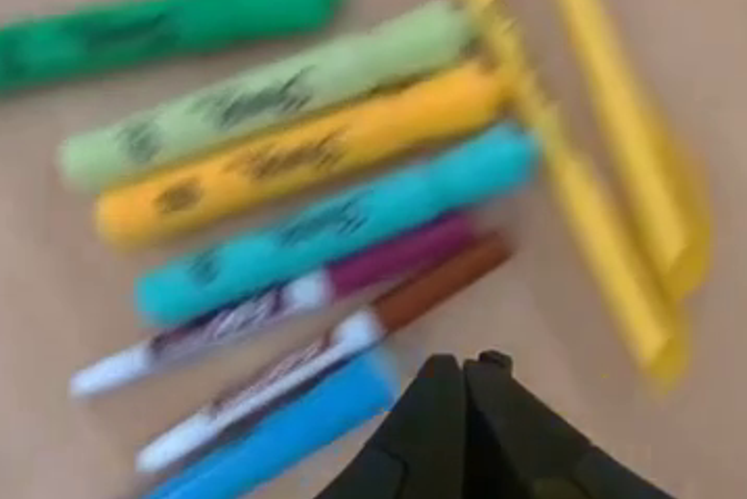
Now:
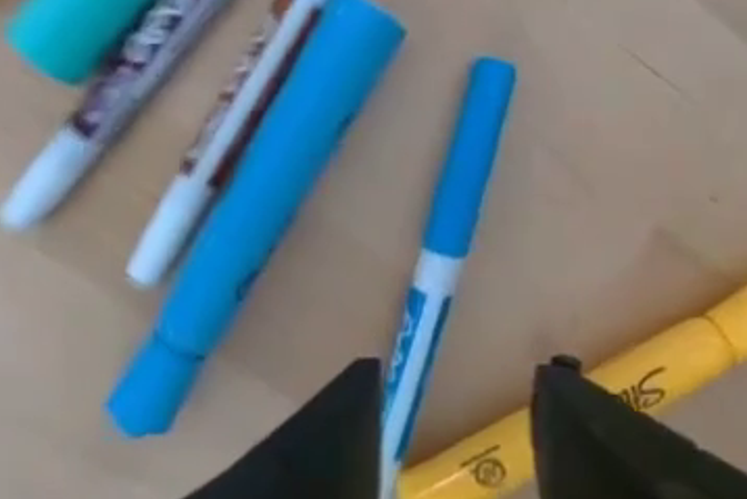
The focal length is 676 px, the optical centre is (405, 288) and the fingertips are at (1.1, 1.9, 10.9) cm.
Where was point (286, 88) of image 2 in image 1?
[305, 397]
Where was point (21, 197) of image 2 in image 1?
[93, 376]
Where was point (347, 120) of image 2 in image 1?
[336, 437]
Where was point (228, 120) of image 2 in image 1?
[256, 397]
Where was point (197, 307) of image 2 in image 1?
out of view
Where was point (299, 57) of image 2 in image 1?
[321, 381]
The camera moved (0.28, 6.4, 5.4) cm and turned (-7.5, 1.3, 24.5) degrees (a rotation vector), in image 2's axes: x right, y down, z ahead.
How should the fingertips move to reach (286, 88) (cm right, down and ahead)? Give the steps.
In image 1: (305, 397)
Lens distortion: small
Corrected for the turn = (305, 397) rotated by (7.5, -1.3, -24.5) degrees = (327, 345)
Parallax in y = 345 - 88 = 257 px
Pixels from centre = 345 - 288 = 57 px
Depth = (focal length * move down - pixels from centre * move ahead) / parallax = (676 * 6.4 - 57 * 5.4) / 257 = (4326.4 - 307.8) / 257 = 4018.6 / 257 = 15.6 cm
Right of the camera = (x - centre x) * depth / focal length = (286 - 405) * 15.6 / 676 = -2.7 cm
Down from the camera = (y - centre y) * depth / focal length = (88 - 288) * 15.6 / 676 = -4.6 cm
Offset = (right, down, depth) - fingertips = (-2.7, -4.6, 15.6) - (1.1, 1.9, 10.9) = (-3.8, -6.5, 4.7) cm
Is that point where the fingertips would close? no
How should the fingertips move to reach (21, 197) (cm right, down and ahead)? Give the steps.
In image 1: (93, 376)
Lens distortion: small
Corrected for the turn = (93, 376) rotated by (7.5, -1.3, -24.5) degrees = (127, 413)
Parallax in y = 413 - 197 = 216 px
Pixels from centre = 413 - 288 = 125 px
Depth = (focal length * move down - pixels from centre * move ahead) / parallax = (676 * 6.4 - 125 * 5.4) / 216 = (4326.4 - 675) / 216 = 3651.4 / 216 = 16.9 cm
Right of the camera = (x - centre x) * depth / focal length = (21 - 405) * 16.9 / 676 = -9.6 cm
Down from the camera = (y - centre y) * depth / focal length = (197 - 288) * 16.9 / 676 = -2.3 cm
Offset = (right, down, depth) - fingertips = (-9.6, -2.3, 16.9) - (1.1, 1.9, 10.9) = (-10.7, -4.2, 6.0) cm
Is that point where the fingertips would close? no
